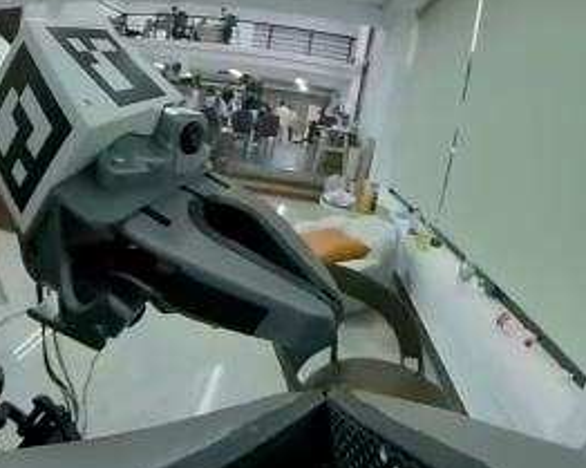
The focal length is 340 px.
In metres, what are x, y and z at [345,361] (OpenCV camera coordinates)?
(0.159, 0.399, 1.010)

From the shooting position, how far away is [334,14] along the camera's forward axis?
3.618 metres

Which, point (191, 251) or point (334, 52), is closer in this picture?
point (191, 251)

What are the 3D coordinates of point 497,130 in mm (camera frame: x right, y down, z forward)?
(1056, -539, 1532)

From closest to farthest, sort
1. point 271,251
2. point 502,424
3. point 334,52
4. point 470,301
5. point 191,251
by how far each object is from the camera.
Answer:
point 191,251, point 271,251, point 502,424, point 470,301, point 334,52

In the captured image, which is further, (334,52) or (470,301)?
(334,52)

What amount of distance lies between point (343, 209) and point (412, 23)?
7.935ft

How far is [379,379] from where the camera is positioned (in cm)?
92.9

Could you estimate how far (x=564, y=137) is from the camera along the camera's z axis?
1.023 m

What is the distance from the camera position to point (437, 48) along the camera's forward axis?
2.554 meters

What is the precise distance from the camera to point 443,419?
0.268ft

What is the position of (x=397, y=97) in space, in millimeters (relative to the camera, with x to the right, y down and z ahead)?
(1171, -1567, 3585)

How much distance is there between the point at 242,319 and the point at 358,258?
1814 millimetres

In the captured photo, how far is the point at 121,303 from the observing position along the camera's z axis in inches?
6.53

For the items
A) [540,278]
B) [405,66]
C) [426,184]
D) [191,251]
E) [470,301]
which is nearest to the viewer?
[191,251]

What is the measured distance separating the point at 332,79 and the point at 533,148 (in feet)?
12.737

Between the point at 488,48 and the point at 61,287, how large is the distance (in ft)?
7.481

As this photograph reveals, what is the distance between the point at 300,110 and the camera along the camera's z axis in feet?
15.738

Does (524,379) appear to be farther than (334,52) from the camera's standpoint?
No

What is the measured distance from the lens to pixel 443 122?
2.266 m

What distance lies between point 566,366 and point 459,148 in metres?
1.472

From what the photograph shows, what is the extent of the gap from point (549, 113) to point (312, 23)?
4.276 metres

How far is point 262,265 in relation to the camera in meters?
0.153
